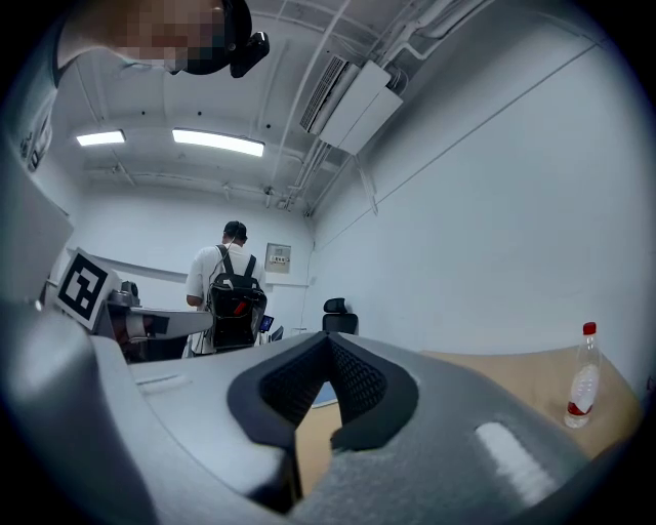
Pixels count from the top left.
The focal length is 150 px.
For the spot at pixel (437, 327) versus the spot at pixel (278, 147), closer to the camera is the spot at pixel (437, 327).
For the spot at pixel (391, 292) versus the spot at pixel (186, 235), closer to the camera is the spot at pixel (391, 292).
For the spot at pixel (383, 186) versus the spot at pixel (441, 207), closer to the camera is the spot at pixel (441, 207).
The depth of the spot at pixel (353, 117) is 1.2 m.
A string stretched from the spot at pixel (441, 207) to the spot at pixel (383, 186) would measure 0.7 m.
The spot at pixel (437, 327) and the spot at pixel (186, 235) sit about 3.4 m from each other.
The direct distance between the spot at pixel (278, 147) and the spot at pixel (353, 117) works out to 1.1 m.
